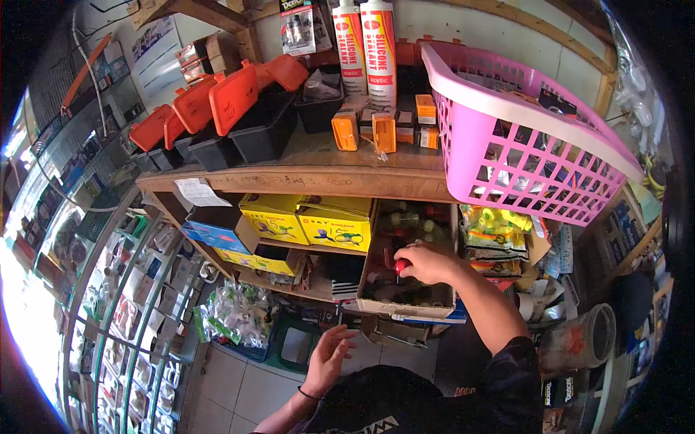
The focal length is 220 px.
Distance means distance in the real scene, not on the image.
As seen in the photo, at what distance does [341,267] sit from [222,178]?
0.469m

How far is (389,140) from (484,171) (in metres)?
0.138

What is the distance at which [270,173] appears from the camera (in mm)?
322

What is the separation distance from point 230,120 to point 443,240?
0.497 metres

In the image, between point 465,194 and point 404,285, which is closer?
point 465,194

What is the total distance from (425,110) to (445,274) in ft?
0.821

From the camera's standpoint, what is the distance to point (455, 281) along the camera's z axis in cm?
30.6

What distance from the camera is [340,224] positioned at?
45.4cm

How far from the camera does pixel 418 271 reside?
14.18 inches

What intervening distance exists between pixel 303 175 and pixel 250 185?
4.00 inches

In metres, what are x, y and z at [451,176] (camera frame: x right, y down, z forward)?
(0.126, -0.049, 0.222)

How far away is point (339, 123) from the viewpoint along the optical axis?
0.918 feet

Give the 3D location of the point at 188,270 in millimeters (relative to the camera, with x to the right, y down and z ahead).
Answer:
(-934, 307, 1131)

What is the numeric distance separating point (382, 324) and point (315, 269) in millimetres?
580

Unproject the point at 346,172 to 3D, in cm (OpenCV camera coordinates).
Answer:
(1.0, -6.5, 29.7)

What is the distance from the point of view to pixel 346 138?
0.982ft

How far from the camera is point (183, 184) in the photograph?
0.380 meters

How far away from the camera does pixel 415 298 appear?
421 millimetres

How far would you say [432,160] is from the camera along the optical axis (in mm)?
290
